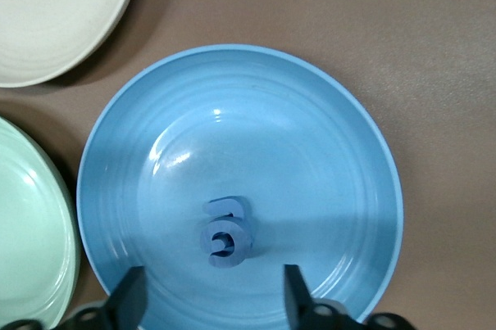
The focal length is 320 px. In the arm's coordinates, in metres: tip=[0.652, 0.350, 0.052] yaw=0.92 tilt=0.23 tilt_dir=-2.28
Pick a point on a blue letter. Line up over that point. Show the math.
Blue letter: pixel (226, 241)
Going straight down, the gripper lands at: (230, 251)
Gap right in the picture ~ -0.002 m
Gap up in the picture ~ 0.006 m
Picture right, in the arm's axes = (cos(yaw), sin(yaw)) = (cos(0.92), sin(0.92)) = (0.606, 0.796)
Picture up, in the arm's axes = (-sin(yaw), cos(yaw)) = (-0.796, 0.606)
Move = gap right * picture right + gap up * picture up = -0.002 * (0.606, 0.796) + 0.006 * (-0.796, 0.606) = (-0.006, 0.002) m
New position = tip + move = (0.652, 0.350) + (-0.006, 0.002) = (0.646, 0.352) m
Length of the move = sqrt((-0.006)**2 + 0.002**2) = 0.006 m
Already lined up (within 0.02 m)? 0.006 < 0.02, so yes
